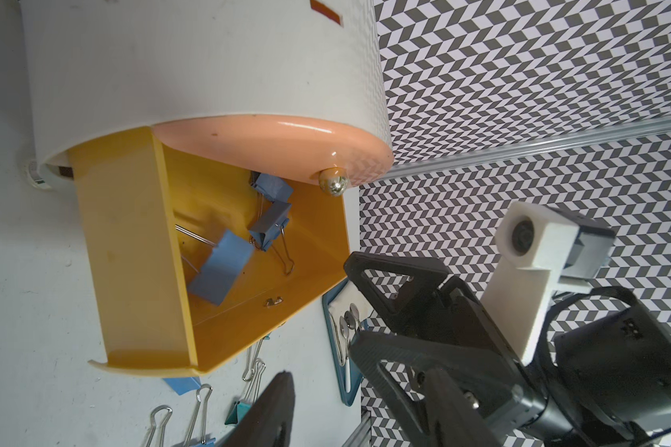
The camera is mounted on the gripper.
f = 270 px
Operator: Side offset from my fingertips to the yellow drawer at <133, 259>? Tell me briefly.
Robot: 11.0 cm left to line up with the yellow drawer at <133, 259>.
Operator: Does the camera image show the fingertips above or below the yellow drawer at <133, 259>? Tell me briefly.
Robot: The fingertips appear below the yellow drawer at <133, 259> in the camera image.
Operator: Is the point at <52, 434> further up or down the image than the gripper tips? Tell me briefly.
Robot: In the image, the point at <52, 434> appears further down.
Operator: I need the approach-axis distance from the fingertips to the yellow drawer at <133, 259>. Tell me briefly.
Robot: About 5.2 cm along the axis.
